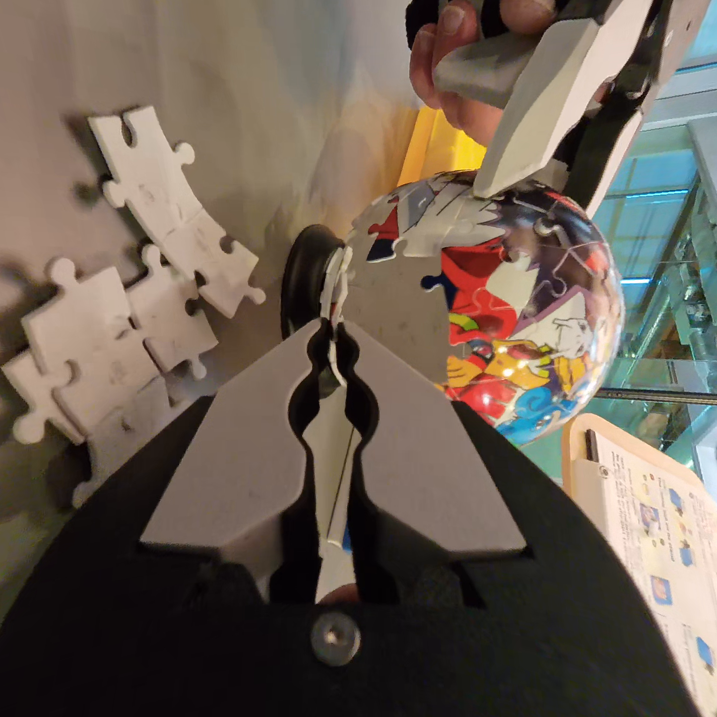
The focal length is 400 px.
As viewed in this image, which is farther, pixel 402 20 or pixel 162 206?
pixel 402 20

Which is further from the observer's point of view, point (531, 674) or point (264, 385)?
point (264, 385)

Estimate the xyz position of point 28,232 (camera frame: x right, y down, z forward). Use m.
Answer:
(-0.068, -0.026, 0.078)

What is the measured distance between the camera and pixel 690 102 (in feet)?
14.07

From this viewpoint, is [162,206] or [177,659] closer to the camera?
[177,659]

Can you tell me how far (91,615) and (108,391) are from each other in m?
0.05

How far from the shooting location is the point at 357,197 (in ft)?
0.86

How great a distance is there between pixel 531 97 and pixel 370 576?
20.1 cm

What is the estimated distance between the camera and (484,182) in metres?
0.14

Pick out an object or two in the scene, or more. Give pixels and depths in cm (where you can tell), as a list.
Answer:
- black ring stand (300, 279)
- ball (526, 314): 13.5 cm

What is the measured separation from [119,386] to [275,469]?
0.05 metres

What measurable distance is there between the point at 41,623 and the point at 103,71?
113mm

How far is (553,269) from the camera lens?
0.445 ft

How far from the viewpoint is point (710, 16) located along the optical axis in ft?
12.76

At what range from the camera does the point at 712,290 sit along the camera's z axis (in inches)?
164.05

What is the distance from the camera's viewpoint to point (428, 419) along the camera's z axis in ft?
0.30

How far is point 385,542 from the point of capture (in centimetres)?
7.1

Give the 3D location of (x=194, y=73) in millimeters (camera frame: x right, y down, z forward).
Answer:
(-51, -87, 120)
